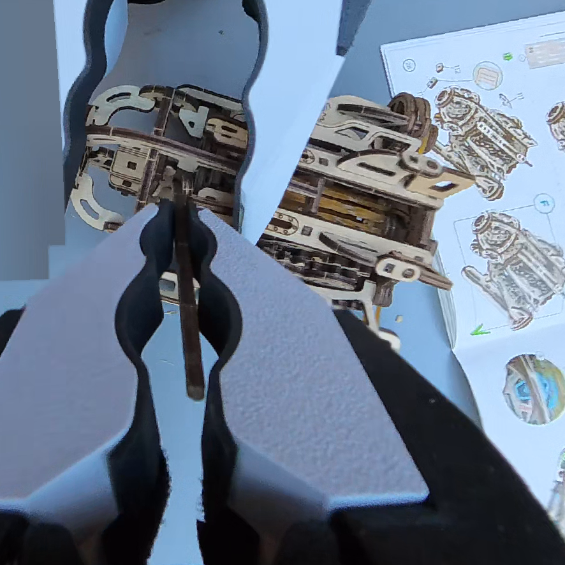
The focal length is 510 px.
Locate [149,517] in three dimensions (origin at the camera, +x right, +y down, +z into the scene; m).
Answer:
(-0.063, 0.104, 0.228)

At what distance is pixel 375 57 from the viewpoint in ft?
0.863

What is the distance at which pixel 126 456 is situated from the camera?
0.069 meters

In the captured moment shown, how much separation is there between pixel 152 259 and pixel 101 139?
6.1 cm

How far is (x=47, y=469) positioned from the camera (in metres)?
0.064

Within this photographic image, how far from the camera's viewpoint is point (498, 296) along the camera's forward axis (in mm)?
269

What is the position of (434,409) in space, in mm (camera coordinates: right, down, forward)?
(21, 18, 83)

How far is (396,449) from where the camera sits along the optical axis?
76 millimetres

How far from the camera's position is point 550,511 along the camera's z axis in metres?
0.282

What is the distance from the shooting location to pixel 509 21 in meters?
0.284

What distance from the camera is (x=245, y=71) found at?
244mm

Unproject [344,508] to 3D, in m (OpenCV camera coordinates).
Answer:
(0.006, 0.028, 0.068)

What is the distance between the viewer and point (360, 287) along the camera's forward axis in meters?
0.194
